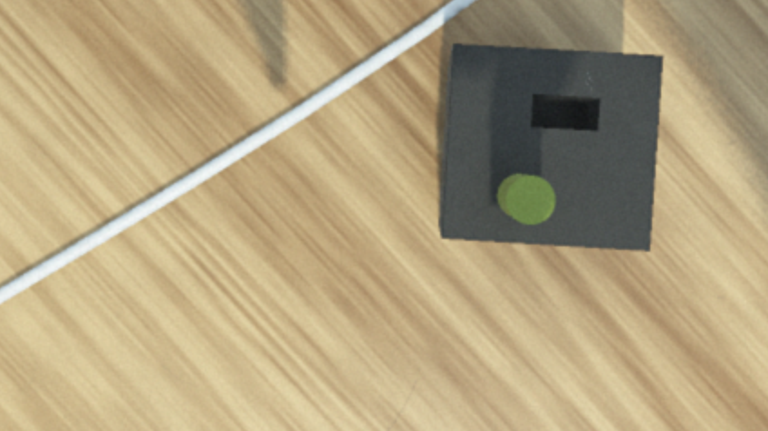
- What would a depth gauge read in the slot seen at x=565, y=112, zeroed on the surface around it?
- Roughly 1.9 cm
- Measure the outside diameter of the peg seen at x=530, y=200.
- Roughly 1.3 cm
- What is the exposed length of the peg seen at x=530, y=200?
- Roughly 2.4 cm
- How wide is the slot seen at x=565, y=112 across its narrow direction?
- Roughly 1.0 cm
